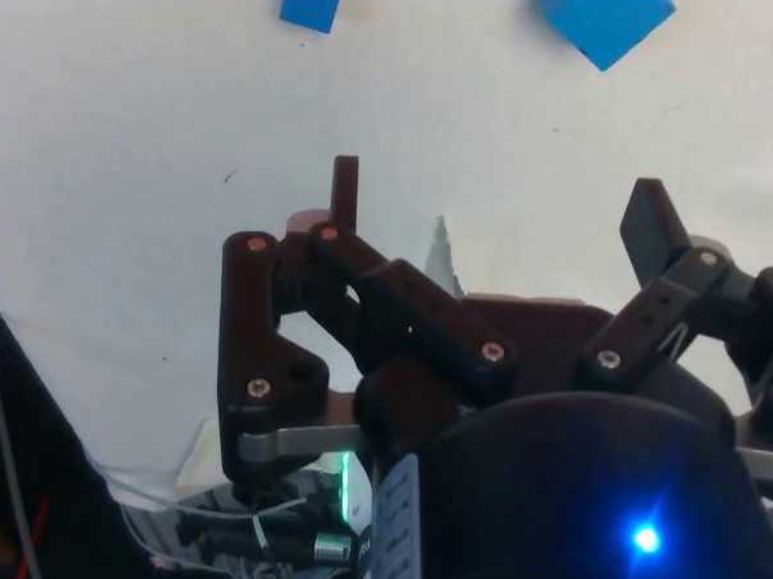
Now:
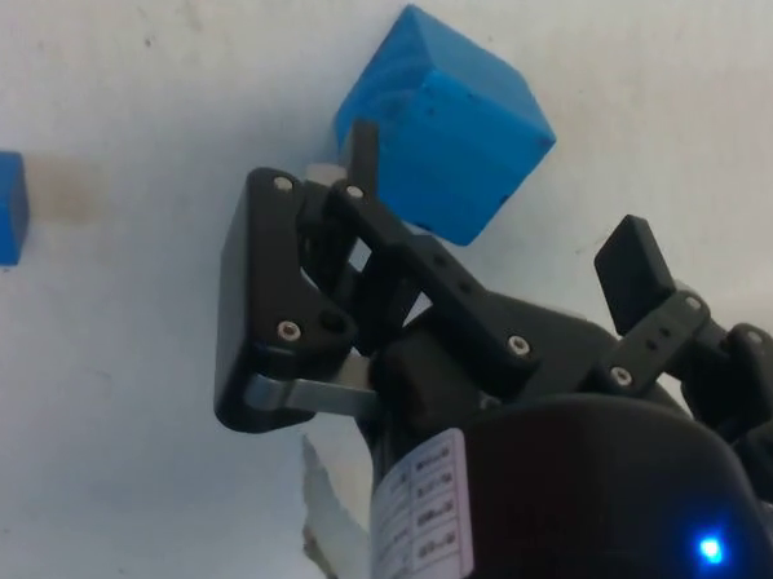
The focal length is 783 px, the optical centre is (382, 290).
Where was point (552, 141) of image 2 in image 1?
[673, 9]
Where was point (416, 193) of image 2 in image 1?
[586, 25]
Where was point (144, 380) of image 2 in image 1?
[355, 147]
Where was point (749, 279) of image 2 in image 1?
[772, 161]
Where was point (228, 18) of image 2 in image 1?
out of view
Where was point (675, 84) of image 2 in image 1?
[751, 3]
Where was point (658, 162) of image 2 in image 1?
[730, 56]
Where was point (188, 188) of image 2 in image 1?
[432, 10]
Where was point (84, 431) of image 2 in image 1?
[304, 178]
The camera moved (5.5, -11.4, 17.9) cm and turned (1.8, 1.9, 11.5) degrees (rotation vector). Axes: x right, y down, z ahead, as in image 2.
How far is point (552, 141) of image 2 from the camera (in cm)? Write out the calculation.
In image 1: (673, 9)
Lens distortion: small
Without the rotation = (673, 9) rotated by (-1.8, -1.9, -11.5) degrees = (583, -9)
Parallax in y = -9 - 141 = -150 px
Pixels from centre = -9 - 290 = -299 px
Depth = (focal length * move down - pixels from centre * move ahead) / parallax = (783 * (-11.4) - (-299) * 17.9) / (-150) = (-8926.2 - (-5352.1)) / (-150) = -3574.1 / (-150) = 23.8 cm
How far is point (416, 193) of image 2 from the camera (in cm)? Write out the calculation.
In image 1: (586, 25)
Lens distortion: small
Without the rotation = (586, 25) rotated by (-1.8, -1.9, -11.5) degrees = (503, 22)
Parallax in y = 22 - 193 = -171 px
Pixels from centre = 22 - 290 = -268 px
Depth = (focal length * move down - pixels from centre * move ahead) / parallax = (783 * (-11.4) - (-268) * 17.9) / (-171) = (-8926.2 - (-4797.2)) / (-171) = -4129 / (-171) = 24.1 cm
